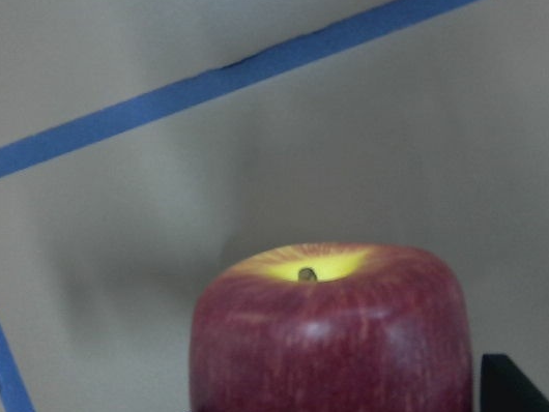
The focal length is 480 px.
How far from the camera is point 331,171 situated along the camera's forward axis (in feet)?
0.54

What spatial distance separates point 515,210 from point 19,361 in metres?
0.18

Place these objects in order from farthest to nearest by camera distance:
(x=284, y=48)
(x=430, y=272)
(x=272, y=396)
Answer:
(x=284, y=48) > (x=430, y=272) > (x=272, y=396)

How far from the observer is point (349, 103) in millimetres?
162

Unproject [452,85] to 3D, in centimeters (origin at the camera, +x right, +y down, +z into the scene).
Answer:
(6.0, -4.1, 16.0)

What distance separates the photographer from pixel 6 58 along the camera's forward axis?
0.16 meters

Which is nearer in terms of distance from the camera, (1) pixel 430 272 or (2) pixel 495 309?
(1) pixel 430 272

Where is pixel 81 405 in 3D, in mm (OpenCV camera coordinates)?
(-68, 70, 173)

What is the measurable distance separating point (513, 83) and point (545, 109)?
14 millimetres

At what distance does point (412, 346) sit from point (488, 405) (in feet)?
0.15

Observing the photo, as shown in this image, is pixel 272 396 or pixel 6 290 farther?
pixel 6 290

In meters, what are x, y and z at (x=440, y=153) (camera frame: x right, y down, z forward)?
(0.057, -0.018, 0.162)

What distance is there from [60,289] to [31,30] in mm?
89

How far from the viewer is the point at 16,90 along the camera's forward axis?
165 millimetres

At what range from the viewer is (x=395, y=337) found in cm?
11.2

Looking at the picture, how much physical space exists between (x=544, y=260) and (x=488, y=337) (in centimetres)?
3.3

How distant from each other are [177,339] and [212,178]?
0.06 metres

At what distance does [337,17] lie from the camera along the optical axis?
0.522ft

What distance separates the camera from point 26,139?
16.6 cm

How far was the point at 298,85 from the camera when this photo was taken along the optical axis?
0.16 m

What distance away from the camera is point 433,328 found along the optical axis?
118 mm

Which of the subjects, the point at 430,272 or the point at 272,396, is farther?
the point at 430,272

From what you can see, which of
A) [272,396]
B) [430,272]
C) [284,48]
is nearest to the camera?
[272,396]
